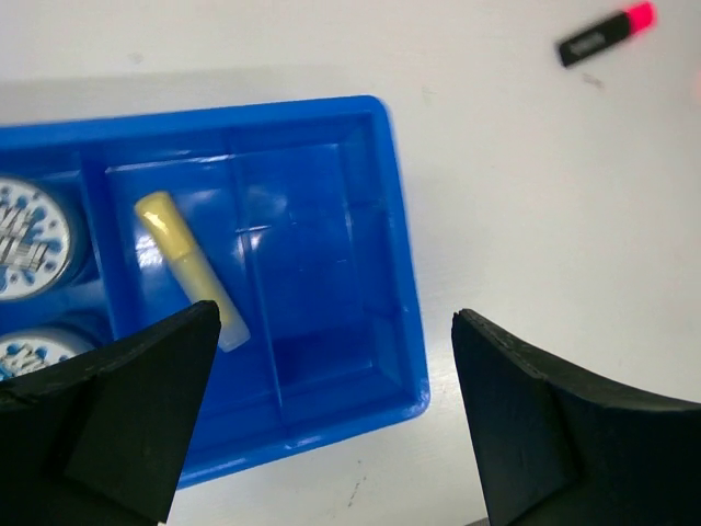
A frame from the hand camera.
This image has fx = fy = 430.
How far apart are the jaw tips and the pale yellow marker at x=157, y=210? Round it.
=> 7 in.
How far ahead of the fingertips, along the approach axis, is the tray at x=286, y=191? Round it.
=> 6 in.
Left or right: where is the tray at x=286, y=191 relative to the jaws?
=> Left.
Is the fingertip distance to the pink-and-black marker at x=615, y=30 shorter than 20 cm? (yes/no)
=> No.
